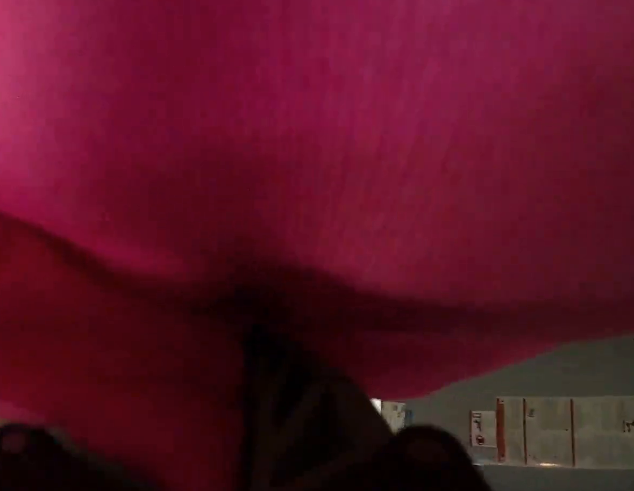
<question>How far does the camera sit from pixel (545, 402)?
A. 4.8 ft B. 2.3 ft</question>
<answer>A. 4.8 ft</answer>
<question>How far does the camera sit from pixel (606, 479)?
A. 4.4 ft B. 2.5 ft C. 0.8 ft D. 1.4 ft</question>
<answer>A. 4.4 ft</answer>
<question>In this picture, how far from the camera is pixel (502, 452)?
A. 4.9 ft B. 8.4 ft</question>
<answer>A. 4.9 ft</answer>
